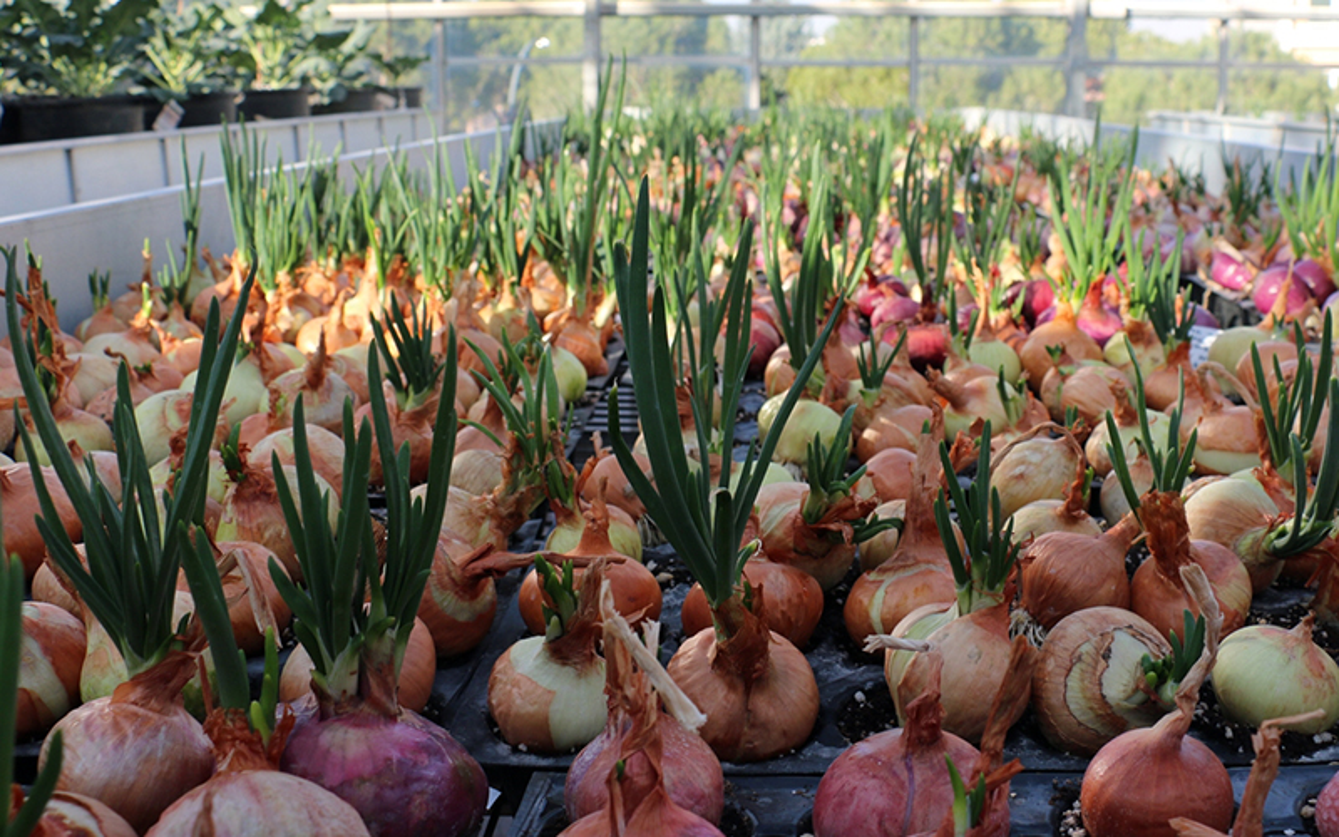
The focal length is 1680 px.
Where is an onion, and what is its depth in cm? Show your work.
Pixel: (636, 727)
Endpoints: (606, 585), (677, 804)
Size in pixels = √((677 - 606)² + (804 - 585)²) = 230 px
Real size ≈ 9.3 cm
Depth = focal length · real size / size in pixels = 1680 · 9.3 / 230 = 67.9 cm
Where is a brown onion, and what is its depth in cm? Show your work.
Pixel: (1095, 678)
Endpoints: (1060, 749), (1128, 611)
Size in pixels = √((1128 - 1060)² + (749 - 611)²) = 154 px
Real size ≈ 7.1 cm
Depth = focal length · real size / size in pixels = 1680 · 7.1 / 154 = 77.5 cm
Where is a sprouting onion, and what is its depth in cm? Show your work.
Pixel: (715, 516)
Endpoints: (645, 179), (760, 757)
Size in pixels = √((760 - 645)² + (757 - 179)²) = 589 px
Real size ≈ 26.4 cm
Depth = focal length · real size / size in pixels = 1680 · 26.4 / 589 = 75.3 cm
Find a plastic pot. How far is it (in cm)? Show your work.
Pixel: (76, 118)
Endpoints: (5, 119), (143, 114)
Size in pixels = √((143 - 5)² + (119 - 114)²) = 138 px
Real size ≈ 21.2 cm
Depth = focal length · real size / size in pixels = 1680 · 21.2 / 138 = 258.1 cm
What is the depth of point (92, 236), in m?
1.628
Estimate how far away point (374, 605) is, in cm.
69.1
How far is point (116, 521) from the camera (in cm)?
68.4
